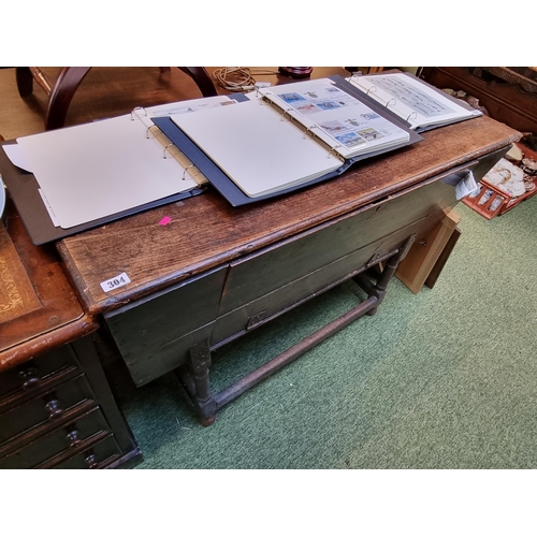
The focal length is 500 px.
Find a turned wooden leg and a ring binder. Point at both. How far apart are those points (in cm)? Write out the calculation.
Turned wooden leg: pixel (202, 382), depth ~ 139.0 cm
Ring binder: pixel (414, 100), depth ~ 152.5 cm
Difference across the image ~ 103.8 cm
Depth difference = 152.5 - 139.0 = 13.5 cm
Total distance = sqrt(difference across the image**2 + depth difference**2) = sqrt(103.8**2 + 13.5**2) = 104.7 cm
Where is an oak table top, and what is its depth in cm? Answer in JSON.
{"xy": [254, 222], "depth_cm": 108.4}
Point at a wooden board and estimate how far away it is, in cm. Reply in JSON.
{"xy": [426, 254], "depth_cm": 198.9}
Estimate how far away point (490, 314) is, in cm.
211.1
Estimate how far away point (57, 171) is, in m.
1.069
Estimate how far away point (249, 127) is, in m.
1.234
